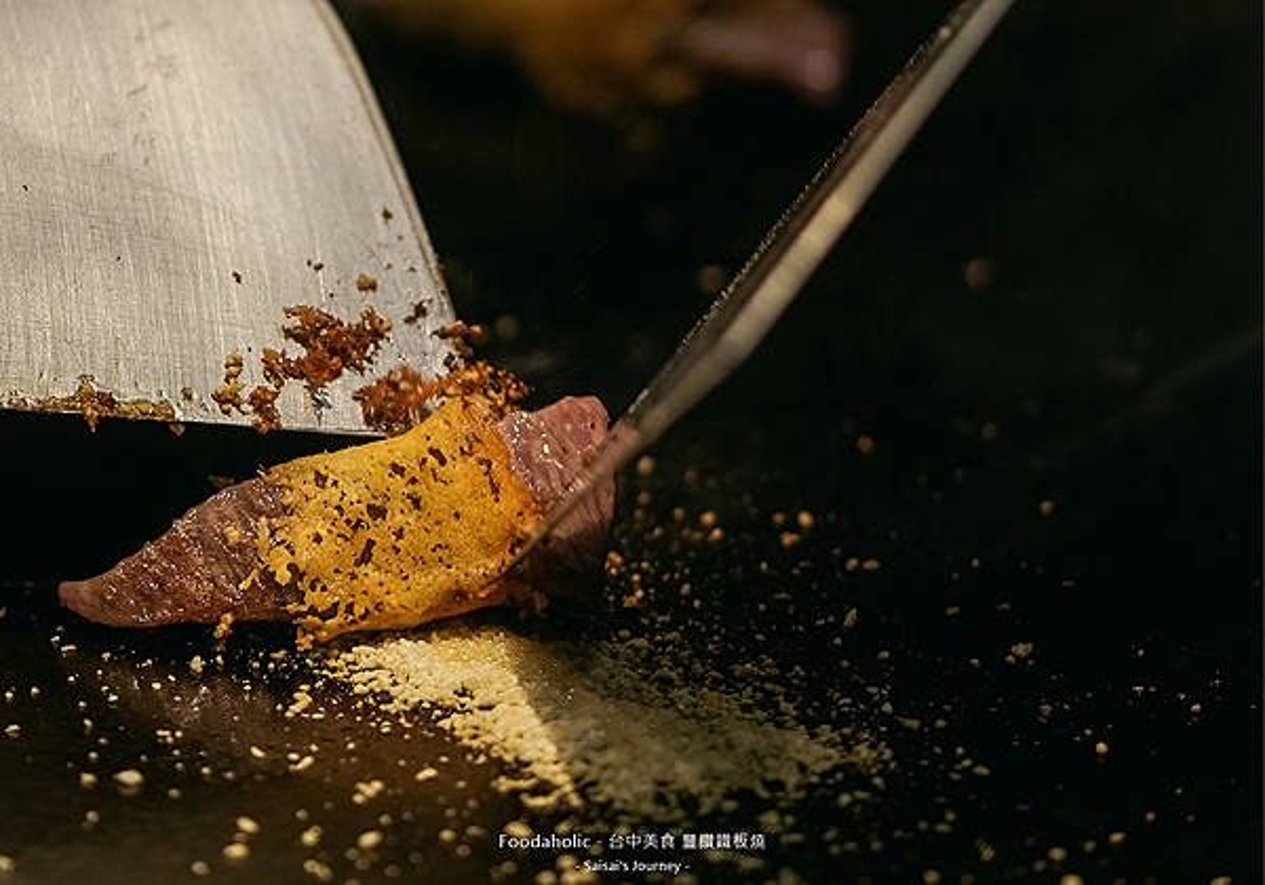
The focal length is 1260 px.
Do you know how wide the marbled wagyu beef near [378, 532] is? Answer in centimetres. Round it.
Looks like 3 centimetres.
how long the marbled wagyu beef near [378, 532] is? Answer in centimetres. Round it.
Looks like 8 centimetres.
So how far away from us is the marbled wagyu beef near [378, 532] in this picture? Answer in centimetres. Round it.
It's roughly 18 centimetres from the lens.
